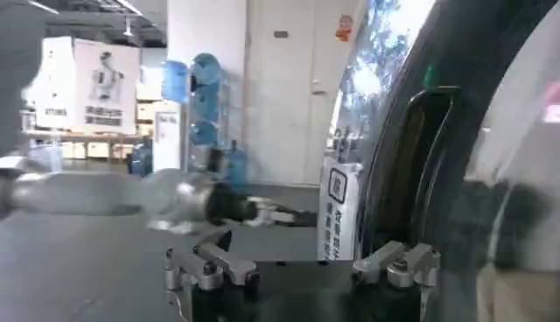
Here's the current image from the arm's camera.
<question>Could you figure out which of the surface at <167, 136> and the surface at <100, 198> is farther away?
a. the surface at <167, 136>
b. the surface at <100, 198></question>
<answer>a</answer>
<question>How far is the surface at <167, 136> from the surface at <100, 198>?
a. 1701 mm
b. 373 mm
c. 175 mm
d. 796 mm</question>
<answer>a</answer>
